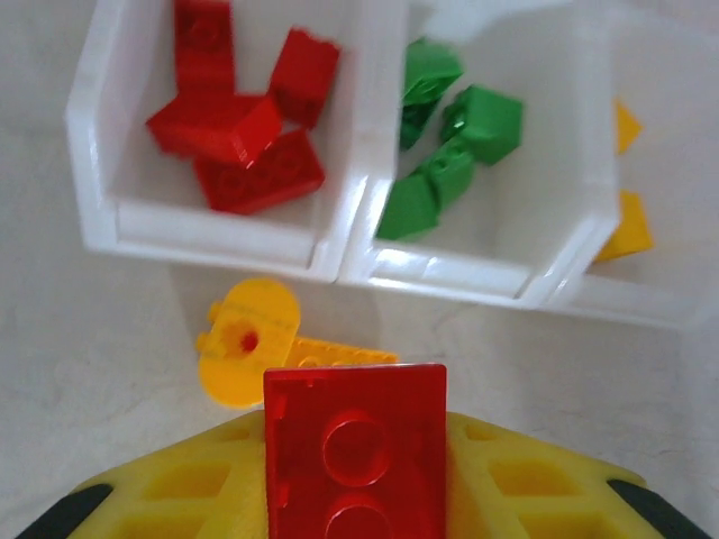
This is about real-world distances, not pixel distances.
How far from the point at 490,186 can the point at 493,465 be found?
0.257 metres

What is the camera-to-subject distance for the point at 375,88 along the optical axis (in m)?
0.202

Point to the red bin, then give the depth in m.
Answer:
(215,230), 0.206 m

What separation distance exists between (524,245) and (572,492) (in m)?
0.217

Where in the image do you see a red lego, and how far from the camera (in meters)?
(356, 431), 0.075 meters

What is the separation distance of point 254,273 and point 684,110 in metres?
0.312

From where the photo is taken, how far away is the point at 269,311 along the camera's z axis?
0.216 meters

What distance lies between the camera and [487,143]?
10.80 inches

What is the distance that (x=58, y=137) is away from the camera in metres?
0.237

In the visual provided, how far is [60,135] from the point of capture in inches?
9.33

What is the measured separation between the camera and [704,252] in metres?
0.277

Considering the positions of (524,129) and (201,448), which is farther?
(524,129)

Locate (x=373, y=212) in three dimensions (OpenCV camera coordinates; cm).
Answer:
(1.0, -2.7, 20.5)

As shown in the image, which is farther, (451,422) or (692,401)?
(692,401)

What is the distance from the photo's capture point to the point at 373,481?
2.90 inches

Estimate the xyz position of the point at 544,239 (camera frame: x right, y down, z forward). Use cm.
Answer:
(10.6, -1.7, 24.3)

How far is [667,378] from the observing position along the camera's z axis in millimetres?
311

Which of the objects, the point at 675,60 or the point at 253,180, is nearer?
the point at 253,180

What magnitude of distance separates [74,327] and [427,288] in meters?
0.183
